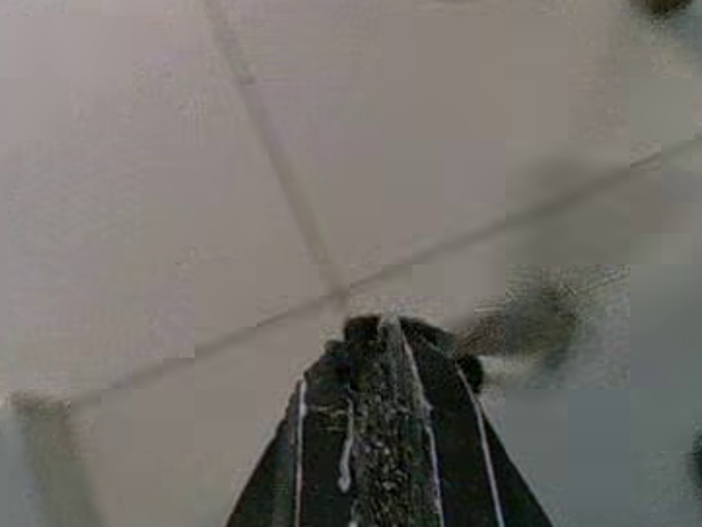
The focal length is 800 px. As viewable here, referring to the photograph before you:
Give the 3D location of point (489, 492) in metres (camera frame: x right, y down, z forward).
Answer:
(0.013, 0.021, 0.076)

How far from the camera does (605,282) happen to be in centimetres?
69.9

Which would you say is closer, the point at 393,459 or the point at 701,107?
the point at 393,459

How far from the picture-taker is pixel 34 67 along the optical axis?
80.9 centimetres

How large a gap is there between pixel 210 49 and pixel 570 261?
40.7cm

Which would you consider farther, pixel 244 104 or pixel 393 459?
pixel 244 104

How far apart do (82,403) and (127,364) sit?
52 mm

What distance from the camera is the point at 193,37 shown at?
80.4 cm

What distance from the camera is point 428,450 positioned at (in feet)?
0.26

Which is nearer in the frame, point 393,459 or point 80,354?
point 393,459

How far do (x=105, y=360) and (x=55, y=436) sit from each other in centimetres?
7.9

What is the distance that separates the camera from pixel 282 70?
78.5 cm

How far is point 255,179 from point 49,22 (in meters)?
0.31

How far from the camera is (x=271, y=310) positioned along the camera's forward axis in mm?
706

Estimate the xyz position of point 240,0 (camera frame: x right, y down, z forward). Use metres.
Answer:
(-0.116, -0.276, 0.813)

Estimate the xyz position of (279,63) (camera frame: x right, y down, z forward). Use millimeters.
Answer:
(-73, -202, 788)

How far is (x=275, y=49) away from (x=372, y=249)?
0.782 ft

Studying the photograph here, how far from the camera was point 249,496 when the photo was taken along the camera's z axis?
8.4 cm

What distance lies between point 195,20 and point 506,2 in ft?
1.04

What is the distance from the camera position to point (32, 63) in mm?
810

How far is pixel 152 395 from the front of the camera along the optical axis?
0.69 m
